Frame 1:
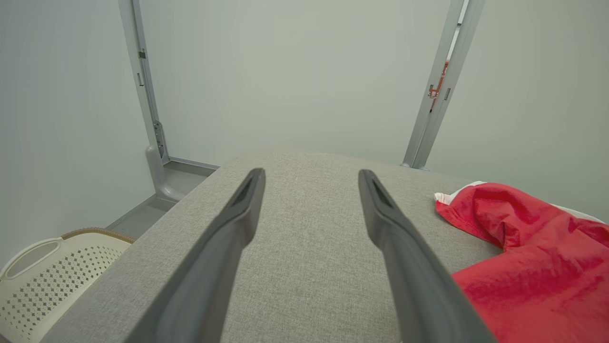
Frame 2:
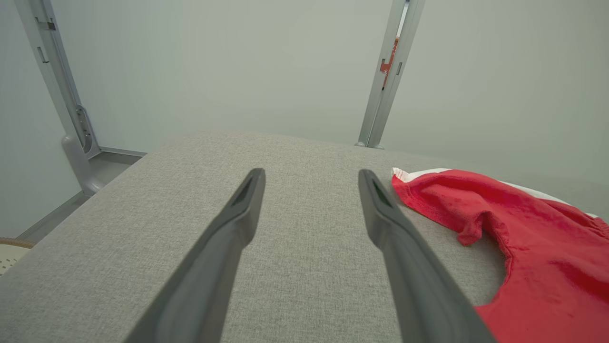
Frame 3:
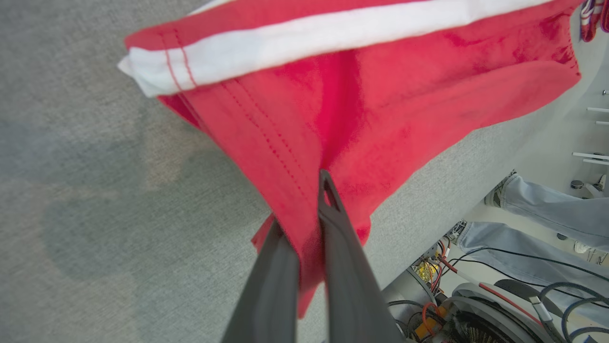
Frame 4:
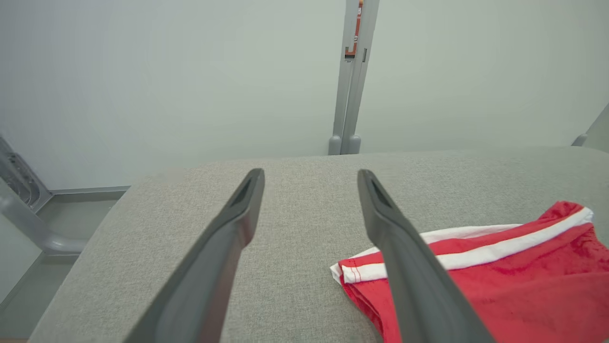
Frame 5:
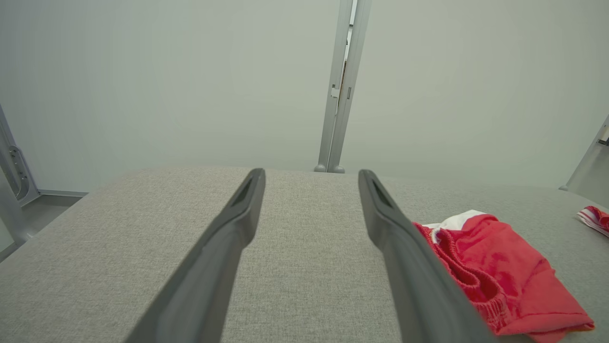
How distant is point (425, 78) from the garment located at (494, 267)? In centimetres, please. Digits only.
59.3
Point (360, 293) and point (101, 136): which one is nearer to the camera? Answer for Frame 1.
point (360, 293)
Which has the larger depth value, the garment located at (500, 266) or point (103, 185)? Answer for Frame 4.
point (103, 185)
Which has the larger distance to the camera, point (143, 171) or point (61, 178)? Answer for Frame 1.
point (143, 171)
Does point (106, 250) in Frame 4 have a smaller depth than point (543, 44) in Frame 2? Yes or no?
Yes.
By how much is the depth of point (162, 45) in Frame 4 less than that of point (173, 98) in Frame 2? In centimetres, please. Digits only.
20.9
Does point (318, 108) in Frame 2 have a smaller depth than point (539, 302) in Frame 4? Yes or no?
No.
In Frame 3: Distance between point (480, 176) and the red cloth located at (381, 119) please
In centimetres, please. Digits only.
22.3
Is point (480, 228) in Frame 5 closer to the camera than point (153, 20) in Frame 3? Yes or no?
No.
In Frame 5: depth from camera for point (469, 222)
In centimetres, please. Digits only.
28.4
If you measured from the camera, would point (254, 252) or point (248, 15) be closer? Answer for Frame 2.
point (254, 252)
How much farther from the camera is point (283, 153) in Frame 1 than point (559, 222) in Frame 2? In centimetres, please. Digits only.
23.9
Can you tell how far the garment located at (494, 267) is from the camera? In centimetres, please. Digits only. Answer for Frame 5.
23.6
